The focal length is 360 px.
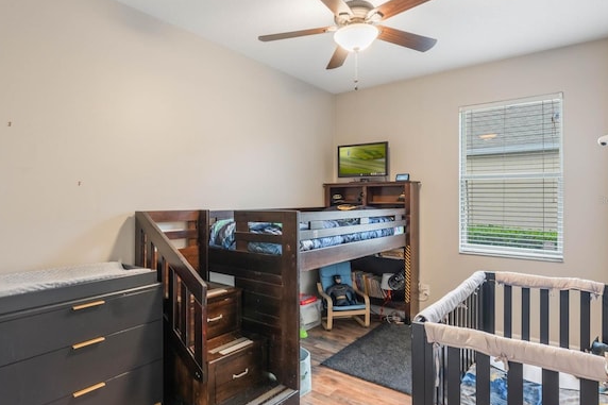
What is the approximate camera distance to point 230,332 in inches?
92.3

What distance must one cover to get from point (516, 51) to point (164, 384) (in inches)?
145

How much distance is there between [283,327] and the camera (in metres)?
2.24

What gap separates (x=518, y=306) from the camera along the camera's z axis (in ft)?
10.6

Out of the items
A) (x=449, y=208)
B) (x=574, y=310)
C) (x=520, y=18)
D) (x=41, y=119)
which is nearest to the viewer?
(x=41, y=119)

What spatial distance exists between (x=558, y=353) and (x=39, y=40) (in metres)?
2.74

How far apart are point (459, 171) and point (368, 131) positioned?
3.59 feet

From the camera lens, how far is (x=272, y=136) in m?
3.52

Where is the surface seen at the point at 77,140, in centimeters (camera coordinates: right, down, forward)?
(-136, -37, 211)

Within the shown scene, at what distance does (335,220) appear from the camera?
276cm

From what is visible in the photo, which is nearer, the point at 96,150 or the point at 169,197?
the point at 96,150

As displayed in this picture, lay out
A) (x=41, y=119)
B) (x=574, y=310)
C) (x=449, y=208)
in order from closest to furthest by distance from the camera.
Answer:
(x=41, y=119)
(x=574, y=310)
(x=449, y=208)

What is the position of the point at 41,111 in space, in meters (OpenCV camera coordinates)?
(-1.46, -0.51, 1.96)

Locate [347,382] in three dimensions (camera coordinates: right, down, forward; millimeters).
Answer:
(301, 1262, 2534)

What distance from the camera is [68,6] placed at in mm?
2059

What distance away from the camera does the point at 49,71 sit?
6.51 ft

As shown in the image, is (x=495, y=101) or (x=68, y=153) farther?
(x=495, y=101)

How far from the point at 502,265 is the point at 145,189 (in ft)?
10.2

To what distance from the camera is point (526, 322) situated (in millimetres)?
2001

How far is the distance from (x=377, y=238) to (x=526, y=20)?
6.38ft

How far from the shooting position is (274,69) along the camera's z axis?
3497mm

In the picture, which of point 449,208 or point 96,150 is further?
point 449,208

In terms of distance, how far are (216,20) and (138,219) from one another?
1497 mm
